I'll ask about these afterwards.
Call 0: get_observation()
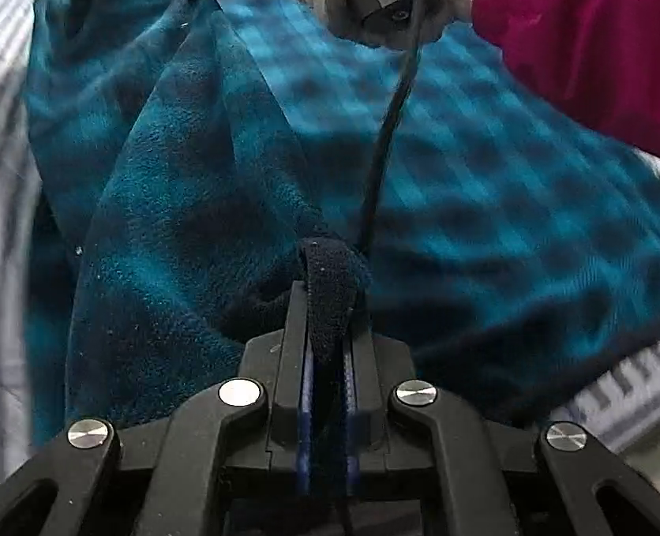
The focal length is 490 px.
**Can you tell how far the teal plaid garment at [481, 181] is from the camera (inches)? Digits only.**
13.0

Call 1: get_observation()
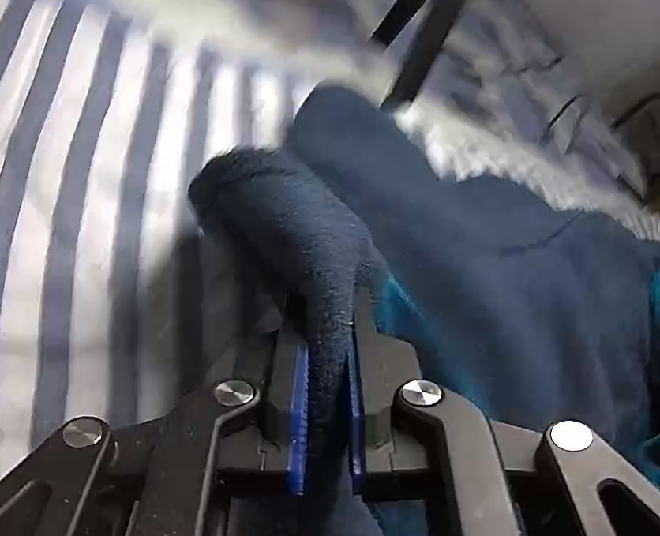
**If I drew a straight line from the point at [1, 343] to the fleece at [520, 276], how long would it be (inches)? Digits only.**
7.5

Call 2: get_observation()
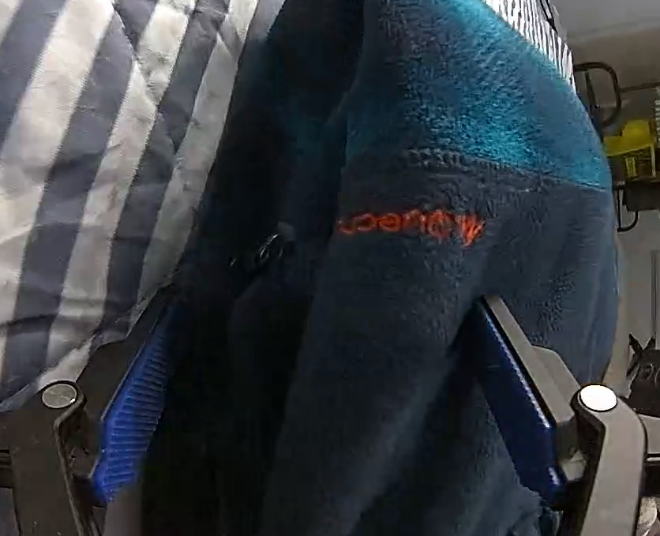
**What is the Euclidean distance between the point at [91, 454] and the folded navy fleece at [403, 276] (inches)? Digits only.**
2.7

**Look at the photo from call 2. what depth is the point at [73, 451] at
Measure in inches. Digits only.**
2.8

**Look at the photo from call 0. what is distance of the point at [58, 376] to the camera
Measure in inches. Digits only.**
7.7

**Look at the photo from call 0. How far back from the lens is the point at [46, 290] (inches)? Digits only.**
8.8

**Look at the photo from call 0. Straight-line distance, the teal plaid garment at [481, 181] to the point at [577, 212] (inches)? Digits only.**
3.1

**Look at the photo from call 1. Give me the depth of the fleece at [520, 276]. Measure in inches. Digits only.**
7.6

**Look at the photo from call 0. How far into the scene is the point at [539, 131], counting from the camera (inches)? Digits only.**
15.4

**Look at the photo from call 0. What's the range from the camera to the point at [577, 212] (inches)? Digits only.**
12.8

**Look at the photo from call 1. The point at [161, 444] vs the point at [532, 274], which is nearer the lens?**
point at [161, 444]

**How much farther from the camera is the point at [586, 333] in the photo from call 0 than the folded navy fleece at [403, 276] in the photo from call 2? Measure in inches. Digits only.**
6.1

